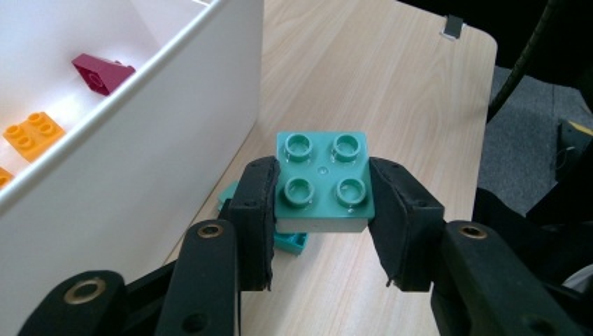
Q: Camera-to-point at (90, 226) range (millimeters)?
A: It's roughly 114 mm from the lens.
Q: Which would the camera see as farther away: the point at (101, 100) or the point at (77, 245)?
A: The more distant is the point at (101, 100).
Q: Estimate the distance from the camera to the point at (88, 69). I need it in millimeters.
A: 252 mm from the camera.
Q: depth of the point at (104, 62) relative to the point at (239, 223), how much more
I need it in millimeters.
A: Close to 188 mm.
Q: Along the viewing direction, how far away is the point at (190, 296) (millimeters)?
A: Roughly 47 mm from the viewpoint.
